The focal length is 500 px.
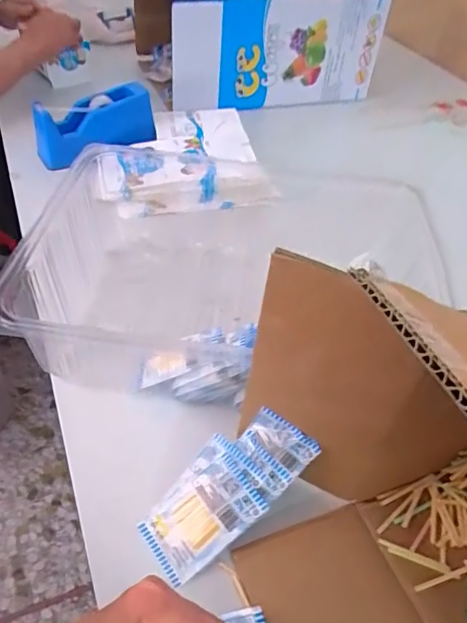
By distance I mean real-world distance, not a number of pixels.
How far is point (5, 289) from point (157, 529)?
0.852 feet

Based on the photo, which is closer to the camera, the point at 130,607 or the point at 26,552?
the point at 130,607

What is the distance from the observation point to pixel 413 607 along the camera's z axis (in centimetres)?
41.2

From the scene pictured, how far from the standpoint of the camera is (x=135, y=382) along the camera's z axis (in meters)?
0.549

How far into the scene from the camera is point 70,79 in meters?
0.989

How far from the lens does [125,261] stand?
703mm

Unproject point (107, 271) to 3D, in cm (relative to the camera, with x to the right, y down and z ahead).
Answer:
(-17.5, -5.6, 69.7)

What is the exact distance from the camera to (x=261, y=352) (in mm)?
402

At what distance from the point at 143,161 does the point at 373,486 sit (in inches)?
22.98

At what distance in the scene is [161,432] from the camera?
1.904 ft

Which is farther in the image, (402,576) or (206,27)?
(206,27)

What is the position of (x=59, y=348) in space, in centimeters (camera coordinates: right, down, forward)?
(-18.5, 3.9, 52.7)

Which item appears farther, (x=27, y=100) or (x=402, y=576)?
(x=27, y=100)

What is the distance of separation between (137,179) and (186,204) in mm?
85

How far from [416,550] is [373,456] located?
10.0cm

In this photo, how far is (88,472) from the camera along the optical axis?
0.598 m

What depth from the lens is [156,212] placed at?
2.543ft

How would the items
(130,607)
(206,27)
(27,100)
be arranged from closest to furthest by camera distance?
(130,607)
(27,100)
(206,27)

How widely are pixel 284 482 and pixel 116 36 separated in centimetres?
116.2

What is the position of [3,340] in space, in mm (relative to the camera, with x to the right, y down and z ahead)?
(-621, 79, 1338)

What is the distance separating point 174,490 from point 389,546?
198 mm

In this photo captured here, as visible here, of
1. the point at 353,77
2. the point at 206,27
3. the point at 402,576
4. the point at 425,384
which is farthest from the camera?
the point at 353,77

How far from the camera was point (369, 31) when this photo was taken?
1.074 metres
